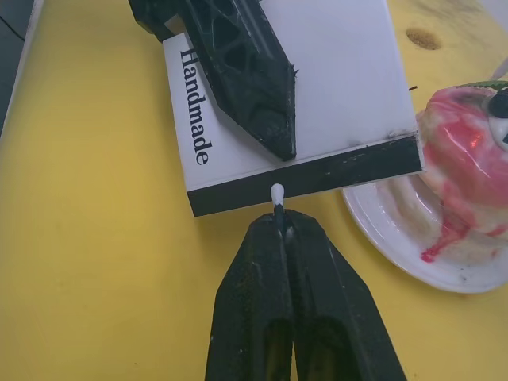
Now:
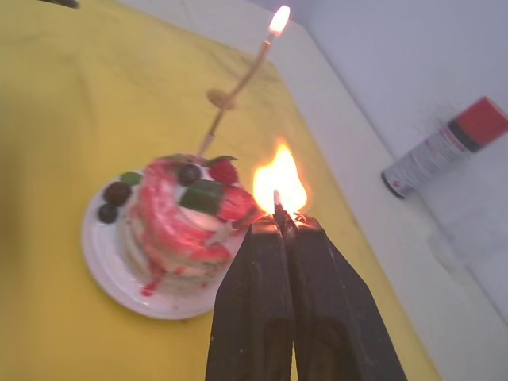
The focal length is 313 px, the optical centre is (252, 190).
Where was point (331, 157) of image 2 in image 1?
out of view
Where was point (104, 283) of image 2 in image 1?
[378, 245]
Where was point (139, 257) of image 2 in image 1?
[425, 214]
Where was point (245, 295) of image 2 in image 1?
on the gripper
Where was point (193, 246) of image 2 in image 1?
out of view
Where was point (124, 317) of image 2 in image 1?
[399, 285]
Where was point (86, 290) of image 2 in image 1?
[355, 251]
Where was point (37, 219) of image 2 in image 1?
hidden
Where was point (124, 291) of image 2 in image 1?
[402, 255]
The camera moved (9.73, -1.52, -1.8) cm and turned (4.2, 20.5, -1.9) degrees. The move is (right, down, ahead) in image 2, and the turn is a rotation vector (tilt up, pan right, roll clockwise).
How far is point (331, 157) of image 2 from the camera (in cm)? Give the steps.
Match in image 1: out of view, so can't triangulate
Depth ≈ 49.1 cm
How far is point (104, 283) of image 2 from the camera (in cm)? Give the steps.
Match in image 1: (378, 245)
Lens distortion: small
Without the rotation = (378, 245) rotated by (-4.2, -20.5, 1.9) degrees = (259, 266)
Parallax in x = 259 − 104 = 155 px
Pixels from centre = 259 − 252 = 7 px
Depth = (focal length × move right − pixels from centre × move ahead) ÷ parallax = (313 × 9.73 − 7 × (-1.8)) ÷ 155 = (3045.49 − (-12.6)) ÷ 155 = 3058.09 ÷ 155 = 19.7 cm
